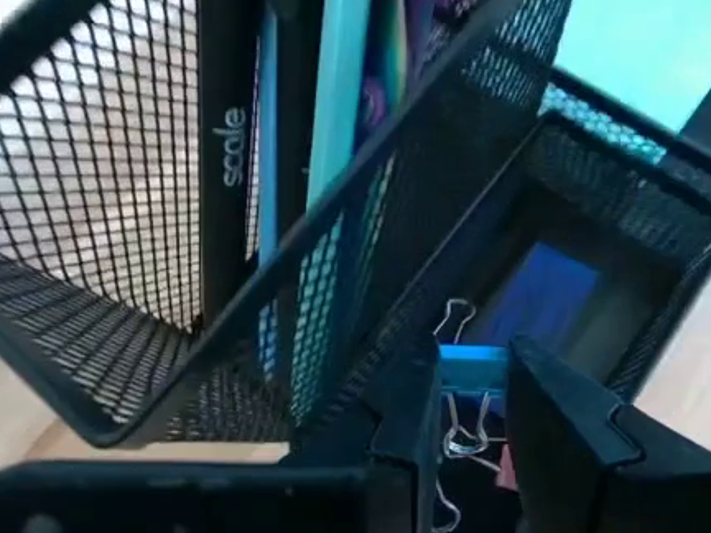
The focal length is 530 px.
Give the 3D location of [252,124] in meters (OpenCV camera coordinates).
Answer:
(-0.019, -0.027, 0.104)

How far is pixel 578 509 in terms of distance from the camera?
0.060 metres

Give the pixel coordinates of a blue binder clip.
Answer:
(471, 370)

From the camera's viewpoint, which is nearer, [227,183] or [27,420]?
[227,183]

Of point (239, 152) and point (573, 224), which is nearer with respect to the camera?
point (239, 152)

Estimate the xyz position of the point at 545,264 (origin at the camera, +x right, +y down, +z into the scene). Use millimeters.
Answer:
(56, -1, 152)

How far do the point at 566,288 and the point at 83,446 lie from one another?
150 millimetres

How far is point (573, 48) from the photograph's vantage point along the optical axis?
0.563 ft

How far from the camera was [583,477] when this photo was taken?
5.9 cm

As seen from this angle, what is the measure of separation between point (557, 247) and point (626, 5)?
91mm

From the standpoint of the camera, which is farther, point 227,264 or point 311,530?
point 227,264

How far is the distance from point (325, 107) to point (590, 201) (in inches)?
3.76

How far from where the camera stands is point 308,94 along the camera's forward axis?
9.5 cm

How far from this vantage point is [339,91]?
0.092 meters

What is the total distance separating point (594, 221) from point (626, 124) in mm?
39

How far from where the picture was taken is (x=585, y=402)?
0.235ft

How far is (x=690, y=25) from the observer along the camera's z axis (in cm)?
16.4

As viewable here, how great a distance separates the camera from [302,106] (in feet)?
0.314
